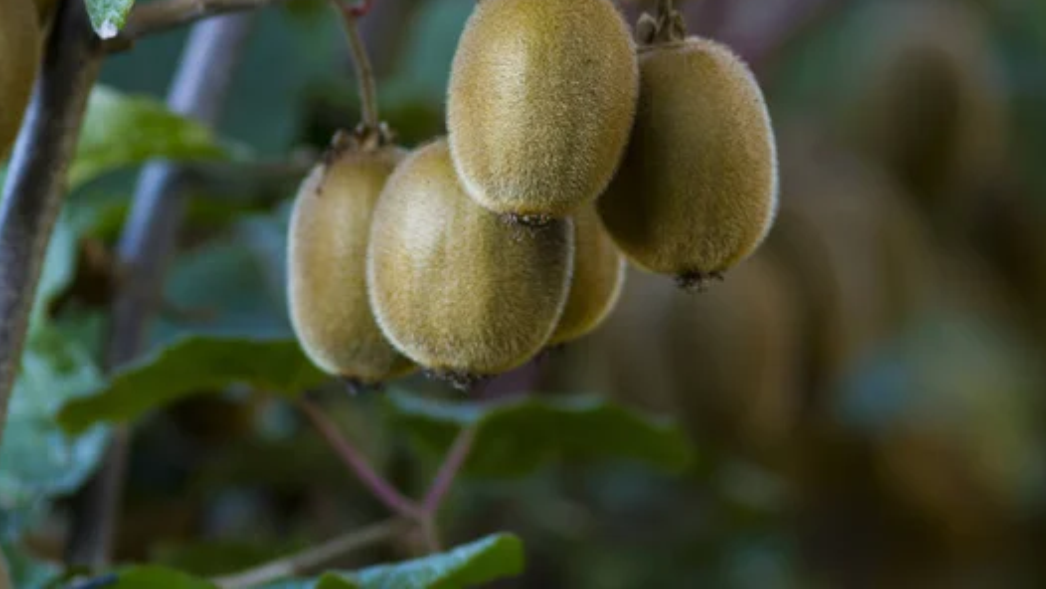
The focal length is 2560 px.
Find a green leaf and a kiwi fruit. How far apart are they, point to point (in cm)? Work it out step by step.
Green leaf: at (543, 432), depth ≈ 90.7 cm
Kiwi fruit: at (341, 263), depth ≈ 68.1 cm
Offset in the image plane ≈ 9.0 cm
Depth offset = 90.7 - 68.1 = 22.6 cm
Distance = √(offset in the image plane² + depth offset²) = √(9.0² + 22.6²) = 24.3 cm
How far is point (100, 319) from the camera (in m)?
0.983
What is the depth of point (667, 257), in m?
0.648
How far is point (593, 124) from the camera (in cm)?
61.4
